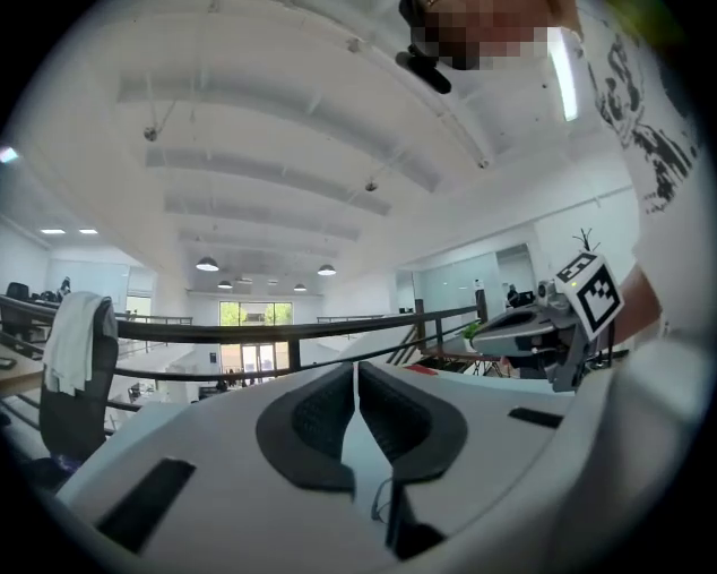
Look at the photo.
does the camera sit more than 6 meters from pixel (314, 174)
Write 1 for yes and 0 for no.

0

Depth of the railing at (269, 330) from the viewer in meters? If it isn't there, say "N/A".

approx. 0.76 meters

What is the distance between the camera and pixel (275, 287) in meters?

approx. 6.13 meters

